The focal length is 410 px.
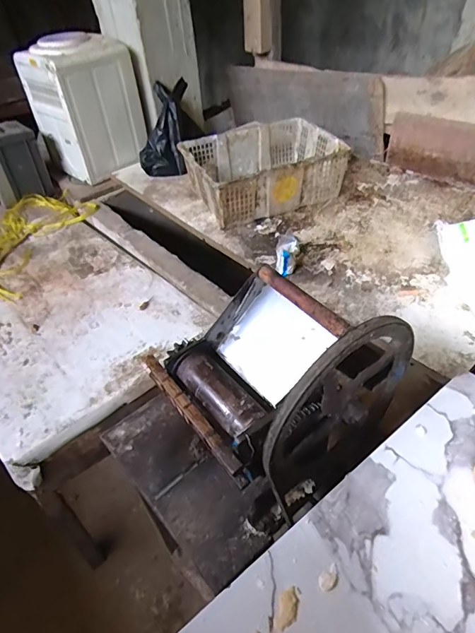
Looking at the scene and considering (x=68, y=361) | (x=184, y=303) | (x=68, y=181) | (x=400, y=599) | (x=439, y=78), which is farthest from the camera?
(x=68, y=181)

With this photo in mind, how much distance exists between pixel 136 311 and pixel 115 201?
669mm

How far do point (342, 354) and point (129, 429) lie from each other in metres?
0.508

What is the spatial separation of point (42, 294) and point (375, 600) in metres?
1.072

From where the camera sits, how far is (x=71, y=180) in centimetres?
167.7

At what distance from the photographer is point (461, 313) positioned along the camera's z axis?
0.940 m

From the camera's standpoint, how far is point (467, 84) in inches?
48.68

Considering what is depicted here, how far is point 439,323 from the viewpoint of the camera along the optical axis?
3.023 feet

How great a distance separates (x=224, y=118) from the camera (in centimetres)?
206.9

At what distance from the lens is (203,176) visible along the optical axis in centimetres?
119.9

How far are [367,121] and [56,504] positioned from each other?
5.178 feet

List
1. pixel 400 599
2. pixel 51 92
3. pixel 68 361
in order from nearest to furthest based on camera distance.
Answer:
pixel 400 599
pixel 68 361
pixel 51 92

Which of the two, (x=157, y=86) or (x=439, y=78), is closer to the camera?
(x=439, y=78)

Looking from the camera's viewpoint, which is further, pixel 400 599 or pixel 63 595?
pixel 63 595

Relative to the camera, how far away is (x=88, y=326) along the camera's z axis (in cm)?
104.8

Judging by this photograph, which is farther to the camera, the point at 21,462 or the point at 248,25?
the point at 248,25

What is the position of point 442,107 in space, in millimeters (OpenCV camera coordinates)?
(663, -679, 1337)

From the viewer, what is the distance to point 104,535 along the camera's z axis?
1.208 metres

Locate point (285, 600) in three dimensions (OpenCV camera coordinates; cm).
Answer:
(4.4, 26.1, 37.9)

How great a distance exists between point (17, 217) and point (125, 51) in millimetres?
711

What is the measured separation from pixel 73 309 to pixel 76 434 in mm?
381

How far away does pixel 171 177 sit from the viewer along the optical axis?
155.1 cm

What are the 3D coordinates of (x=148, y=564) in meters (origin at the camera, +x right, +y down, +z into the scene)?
(-0.249, 0.691, 1.148)
